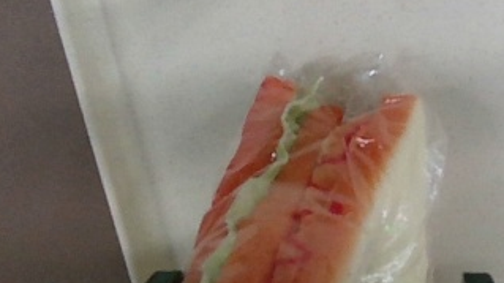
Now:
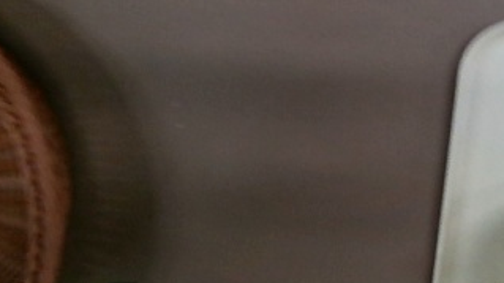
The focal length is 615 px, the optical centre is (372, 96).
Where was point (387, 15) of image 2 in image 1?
out of view
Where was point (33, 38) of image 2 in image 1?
out of view
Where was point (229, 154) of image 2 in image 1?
out of view
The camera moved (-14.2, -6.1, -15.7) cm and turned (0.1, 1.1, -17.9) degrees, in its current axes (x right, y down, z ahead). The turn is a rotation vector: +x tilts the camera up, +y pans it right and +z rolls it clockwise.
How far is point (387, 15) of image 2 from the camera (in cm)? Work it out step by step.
Same point in image 1: out of view, so can't triangulate
Depth by eye ≈ 36.7 cm
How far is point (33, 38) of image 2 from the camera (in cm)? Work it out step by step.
Same point in image 1: out of view, so can't triangulate
Depth by eye ≈ 40.1 cm
